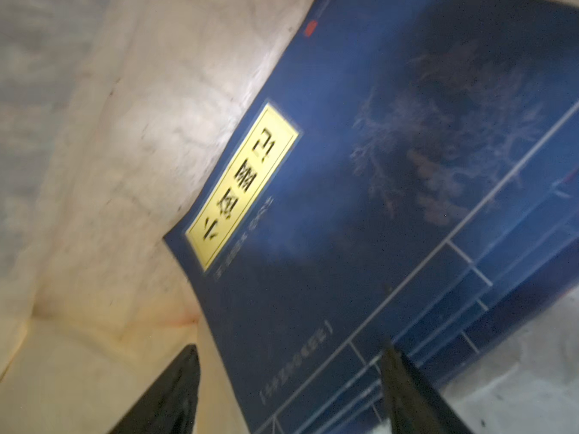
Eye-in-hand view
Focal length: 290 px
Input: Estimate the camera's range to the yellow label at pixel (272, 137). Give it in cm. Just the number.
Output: 14.3
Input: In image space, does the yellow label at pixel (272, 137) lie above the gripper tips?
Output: yes
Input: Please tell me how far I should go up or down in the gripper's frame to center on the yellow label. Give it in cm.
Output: up: 5.1
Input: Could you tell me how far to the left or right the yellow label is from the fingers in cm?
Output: left: 1.2
